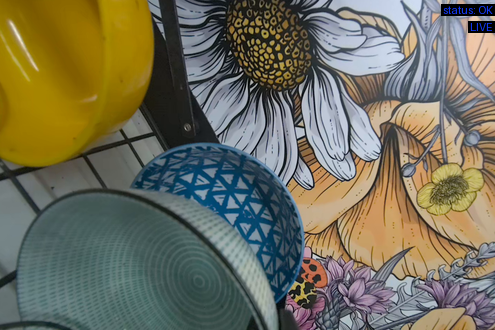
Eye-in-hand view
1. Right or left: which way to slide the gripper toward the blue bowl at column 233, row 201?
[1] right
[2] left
2
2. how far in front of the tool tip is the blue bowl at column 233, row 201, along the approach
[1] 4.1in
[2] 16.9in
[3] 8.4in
1
